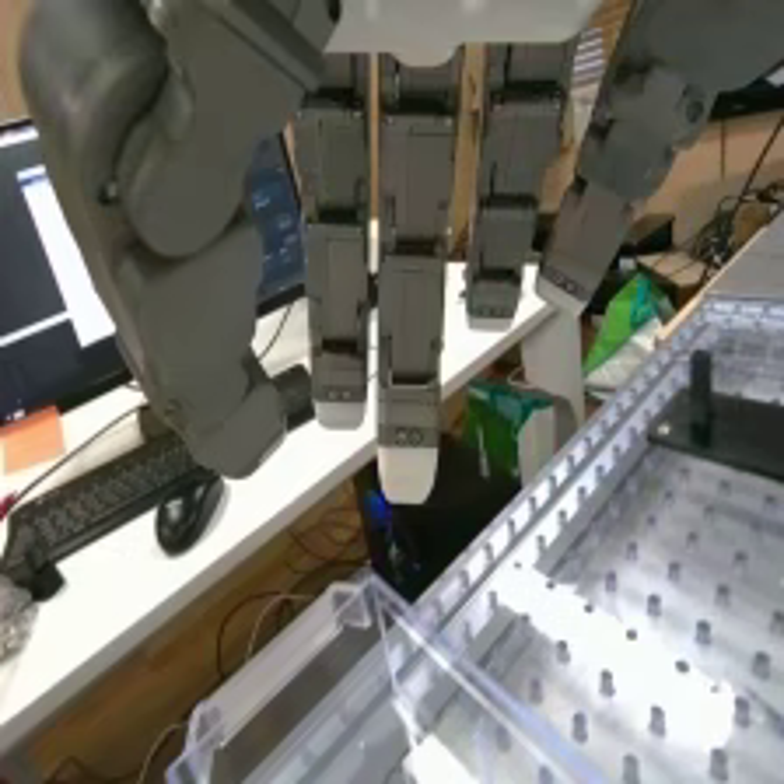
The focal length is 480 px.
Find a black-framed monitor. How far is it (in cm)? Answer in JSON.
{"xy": [57, 348], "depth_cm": 73.3}
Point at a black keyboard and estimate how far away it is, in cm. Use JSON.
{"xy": [61, 519], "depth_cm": 62.9}
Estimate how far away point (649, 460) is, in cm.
36.1
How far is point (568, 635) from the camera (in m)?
0.267
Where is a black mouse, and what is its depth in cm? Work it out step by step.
Position in the image: (187, 512)
Opposite edges: (170, 497), (203, 523)
Apparent size = sqrt((203 - 170)^2 + (523 - 497)^2) = 42 px
Physical size: about 5.0 cm
Distance = focal length * physical size / apparent size = 480 * 5.0 / 42 = 57.1 cm
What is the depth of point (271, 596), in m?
1.590
